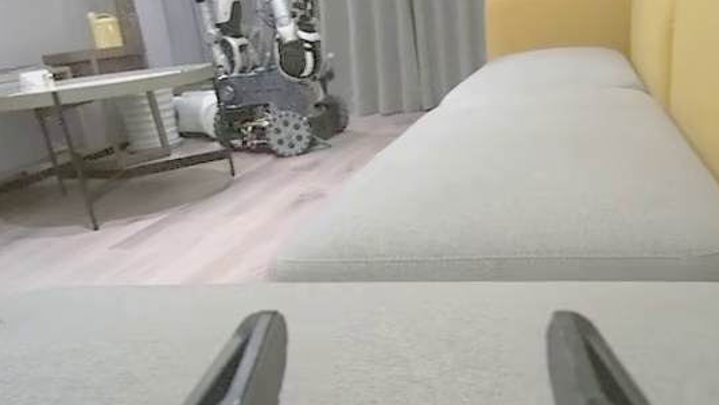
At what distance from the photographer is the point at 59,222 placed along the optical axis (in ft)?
7.938

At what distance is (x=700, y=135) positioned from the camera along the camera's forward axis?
1.099 m

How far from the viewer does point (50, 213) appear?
2594 mm

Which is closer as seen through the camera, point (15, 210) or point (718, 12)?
point (718, 12)

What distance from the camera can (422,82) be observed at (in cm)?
394.5

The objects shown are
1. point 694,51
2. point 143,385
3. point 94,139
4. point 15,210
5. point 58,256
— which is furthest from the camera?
point 94,139

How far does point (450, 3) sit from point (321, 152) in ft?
4.224

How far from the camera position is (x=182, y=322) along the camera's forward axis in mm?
518

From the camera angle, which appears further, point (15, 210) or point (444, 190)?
point (15, 210)

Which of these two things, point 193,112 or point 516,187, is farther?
point 193,112

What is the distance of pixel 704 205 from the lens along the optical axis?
2.395 feet

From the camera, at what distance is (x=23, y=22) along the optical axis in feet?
10.606

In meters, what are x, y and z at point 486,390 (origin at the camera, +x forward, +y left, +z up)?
(0.354, -0.070, -0.104)

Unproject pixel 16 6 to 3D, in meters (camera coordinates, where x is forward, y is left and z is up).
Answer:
(3.198, 1.537, 0.876)

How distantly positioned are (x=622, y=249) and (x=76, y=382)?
20.11 inches

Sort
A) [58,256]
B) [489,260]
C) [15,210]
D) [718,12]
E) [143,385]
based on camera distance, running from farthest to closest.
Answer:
[15,210] → [58,256] → [718,12] → [489,260] → [143,385]

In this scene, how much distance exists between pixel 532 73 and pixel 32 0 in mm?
2455

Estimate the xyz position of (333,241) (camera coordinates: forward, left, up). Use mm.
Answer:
(775, 30, -46)

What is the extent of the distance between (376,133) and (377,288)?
294.1 centimetres

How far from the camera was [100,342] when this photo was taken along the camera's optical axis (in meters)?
0.503

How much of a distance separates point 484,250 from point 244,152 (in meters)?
2.730

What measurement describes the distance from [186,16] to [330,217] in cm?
374.6

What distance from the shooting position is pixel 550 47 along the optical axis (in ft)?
9.333
